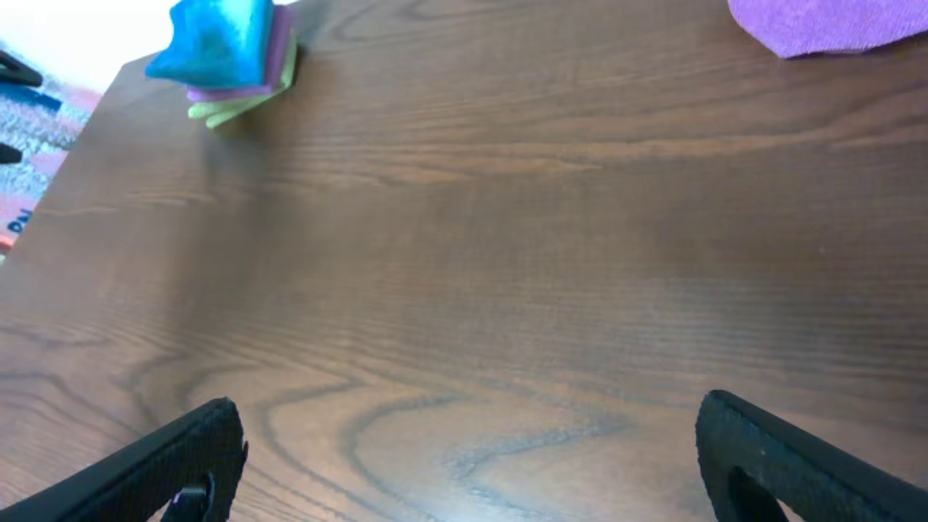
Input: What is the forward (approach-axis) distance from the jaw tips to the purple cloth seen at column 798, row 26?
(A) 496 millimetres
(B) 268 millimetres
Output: (B) 268 millimetres
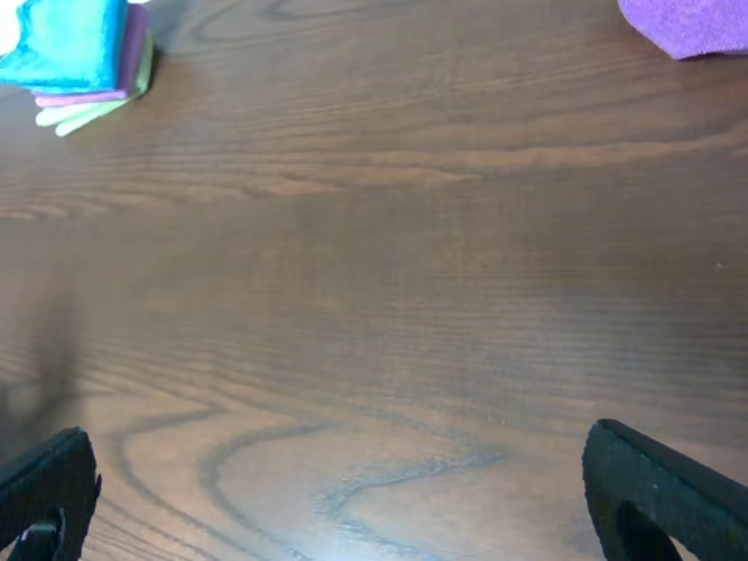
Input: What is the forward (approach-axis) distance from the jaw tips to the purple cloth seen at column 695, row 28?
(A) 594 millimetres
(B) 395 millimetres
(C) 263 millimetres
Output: (C) 263 millimetres
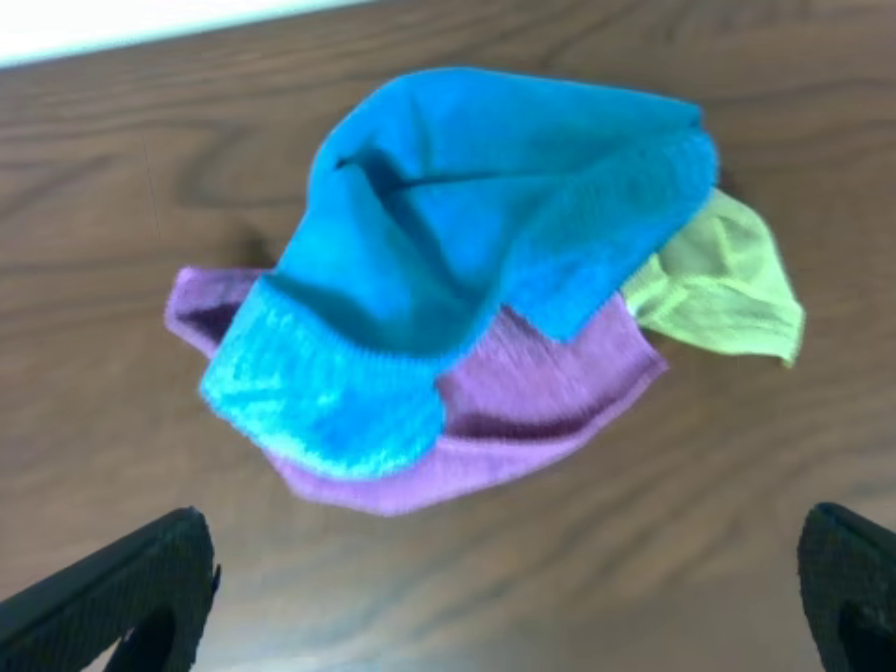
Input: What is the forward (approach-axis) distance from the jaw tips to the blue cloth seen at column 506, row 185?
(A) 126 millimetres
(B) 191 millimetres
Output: (B) 191 millimetres
